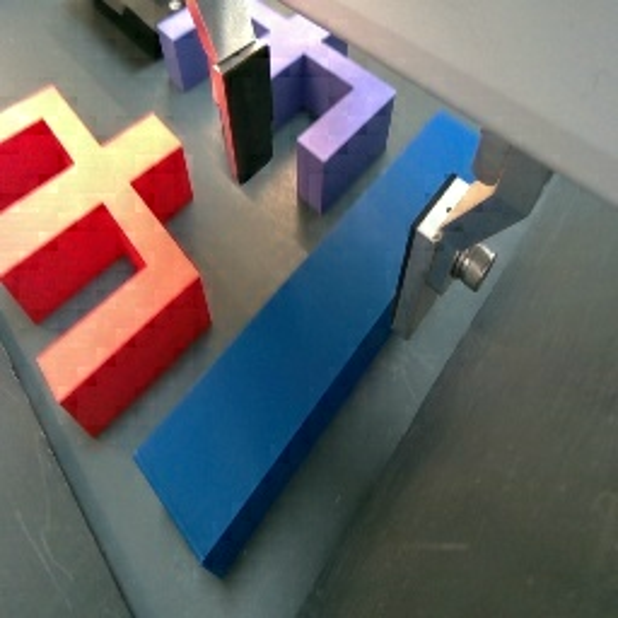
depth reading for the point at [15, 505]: 14 centimetres
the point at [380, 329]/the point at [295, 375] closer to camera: the point at [295, 375]
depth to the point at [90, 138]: 21 centimetres
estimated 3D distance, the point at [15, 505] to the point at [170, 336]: 7 centimetres
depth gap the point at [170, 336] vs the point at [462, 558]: 6 centimetres
